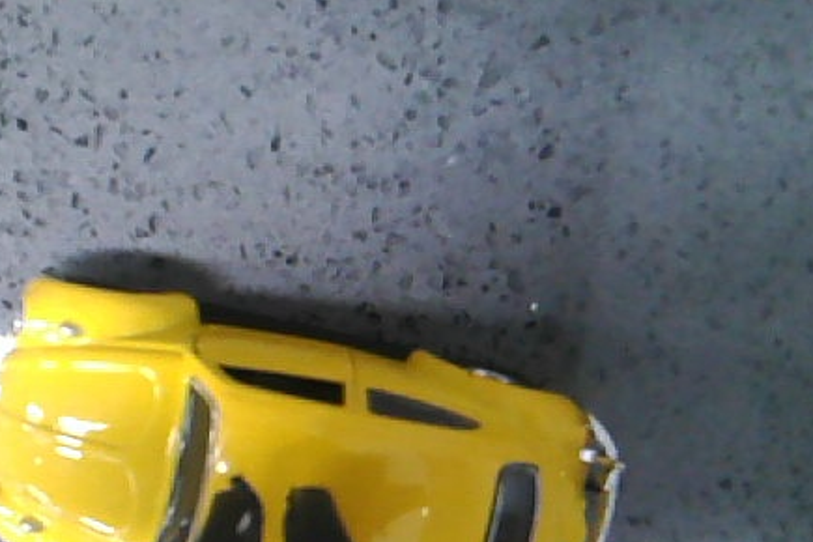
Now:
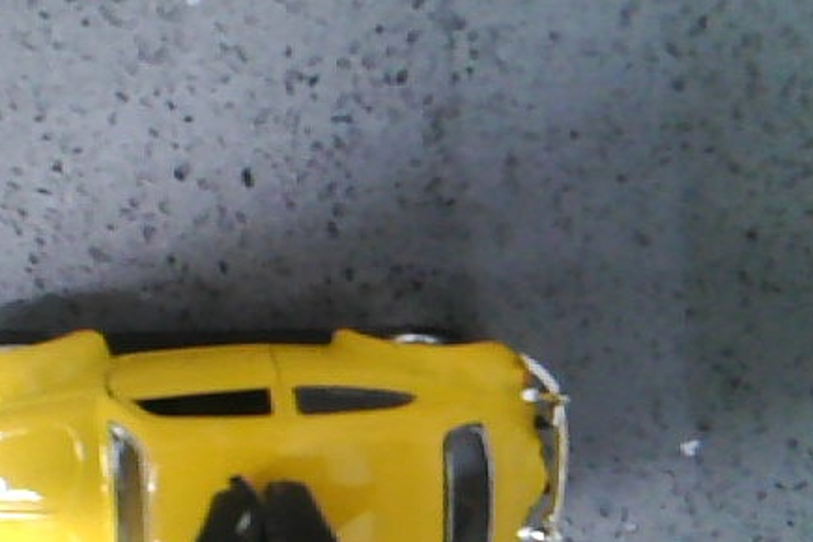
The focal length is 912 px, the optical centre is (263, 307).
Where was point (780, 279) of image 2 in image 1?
out of view
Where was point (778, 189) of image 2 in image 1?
out of view
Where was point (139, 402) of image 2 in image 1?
moved
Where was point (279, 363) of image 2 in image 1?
moved
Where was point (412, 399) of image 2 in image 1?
moved
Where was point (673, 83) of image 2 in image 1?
out of view
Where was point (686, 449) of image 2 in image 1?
out of view
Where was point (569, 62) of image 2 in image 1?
out of view
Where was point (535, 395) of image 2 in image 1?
moved
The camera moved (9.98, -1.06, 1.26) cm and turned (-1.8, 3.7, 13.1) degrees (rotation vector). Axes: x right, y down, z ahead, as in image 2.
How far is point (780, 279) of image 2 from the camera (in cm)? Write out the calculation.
Same point in image 1: out of view, so can't triangulate
Depth by eye ≈ 17.3 cm
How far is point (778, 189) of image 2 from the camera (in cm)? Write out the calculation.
Same point in image 1: out of view, so can't triangulate
Depth by eye ≈ 17.1 cm
